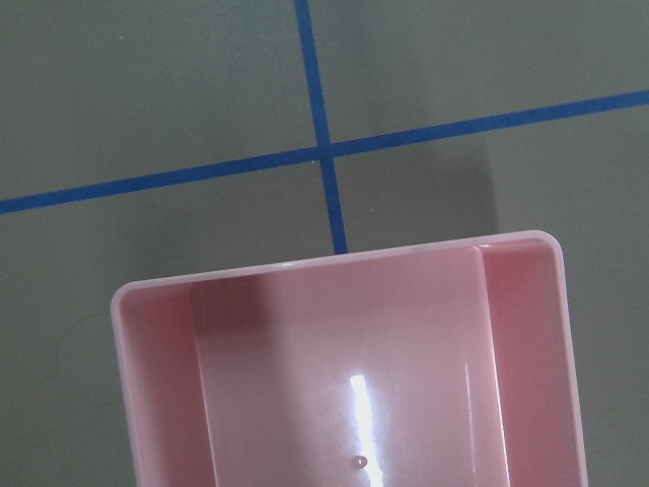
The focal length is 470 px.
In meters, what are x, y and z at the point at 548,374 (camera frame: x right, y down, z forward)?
(0.133, 0.080, 0.281)

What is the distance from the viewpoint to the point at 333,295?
35.7 cm

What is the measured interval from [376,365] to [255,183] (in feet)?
0.55

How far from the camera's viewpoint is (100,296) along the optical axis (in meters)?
0.36

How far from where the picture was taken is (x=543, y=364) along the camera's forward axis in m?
0.28

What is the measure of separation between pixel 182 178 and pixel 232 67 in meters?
0.09

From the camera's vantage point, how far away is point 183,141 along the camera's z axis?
0.36m

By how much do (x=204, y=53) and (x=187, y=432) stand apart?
0.28 metres

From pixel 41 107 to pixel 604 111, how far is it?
1.401 ft

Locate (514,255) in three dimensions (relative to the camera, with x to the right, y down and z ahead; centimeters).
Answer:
(12.3, 0.9, 30.5)

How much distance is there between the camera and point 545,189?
35.3cm

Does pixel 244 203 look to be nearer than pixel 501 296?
No

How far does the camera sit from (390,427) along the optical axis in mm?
359

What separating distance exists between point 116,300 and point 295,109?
189 millimetres

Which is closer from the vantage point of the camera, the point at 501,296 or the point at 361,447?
the point at 501,296

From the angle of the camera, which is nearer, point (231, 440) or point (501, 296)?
point (501, 296)

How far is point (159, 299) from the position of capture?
306mm

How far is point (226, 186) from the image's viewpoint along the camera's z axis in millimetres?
358

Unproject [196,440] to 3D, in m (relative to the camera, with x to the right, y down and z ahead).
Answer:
(-0.093, 0.143, 0.338)

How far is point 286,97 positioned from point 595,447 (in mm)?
358

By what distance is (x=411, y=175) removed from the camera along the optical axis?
355mm
